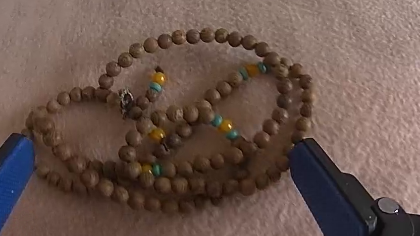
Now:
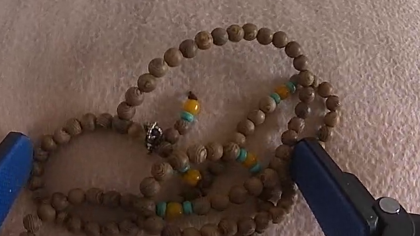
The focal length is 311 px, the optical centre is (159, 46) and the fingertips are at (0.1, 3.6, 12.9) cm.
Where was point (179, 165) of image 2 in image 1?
[148, 127]
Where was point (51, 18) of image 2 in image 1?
[45, 21]
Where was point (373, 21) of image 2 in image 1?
out of view
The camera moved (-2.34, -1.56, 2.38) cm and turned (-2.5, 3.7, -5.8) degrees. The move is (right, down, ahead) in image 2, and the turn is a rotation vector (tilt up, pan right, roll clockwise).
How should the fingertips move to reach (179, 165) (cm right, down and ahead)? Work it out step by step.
In image 1: (148, 127)
Lens distortion: small
With the camera's turn undone = (148, 127) rotated by (2.5, -3.7, 5.8) degrees = (121, 111)
Shift in x = 121 − 179 = -58 px
Pixels from centre = 121 − 159 = -38 px
Depth = (focal length × move right − pixels from centre × move ahead) / shift = (311 × (-2.34) − (-38) × 2.38) / (-58) = (-727.74 − (-90.44)) / (-58) = -637.3 / (-58) = 11.0 cm
Right of the camera ≈ 0.8 cm
Down from the camera ≈ 4.4 cm
From the fingertips = (right, down, depth) − fingertips = (0.8, 4.4, 11.0) − (0.1, 3.6, 12.9) = (0.7, 0.8, -1.9) cm
If I closed now, would that point be between the fingertips? yes
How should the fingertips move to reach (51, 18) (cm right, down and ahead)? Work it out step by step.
In image 1: (45, 21)
Lens distortion: too large to triangulate
Depth by eye ≈ 14.3 cm
Right of the camera ≈ -5.2 cm
Down from the camera ≈ -1.3 cm
From the fingertips = (right, down, depth) − fingertips = (-5.2, -1.3, 14.3) − (0.1, 3.6, 12.9) = (-5.3, -4.9, 1.4) cm
If I closed now, would that point be between the fingertips? no
